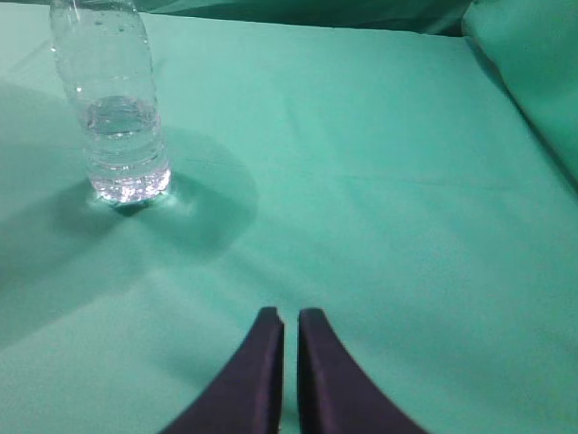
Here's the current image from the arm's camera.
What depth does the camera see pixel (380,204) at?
0.353 m, roughly.
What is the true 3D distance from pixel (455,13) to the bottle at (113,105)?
The distance is about 0.524 m.
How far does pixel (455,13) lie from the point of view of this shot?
It's 0.633 m away.
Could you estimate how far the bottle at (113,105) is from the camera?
About 0.294 m from the camera.
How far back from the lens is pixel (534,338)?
I'd say 0.268 m.
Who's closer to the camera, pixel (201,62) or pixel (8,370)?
Pixel (8,370) is nearer the lens.
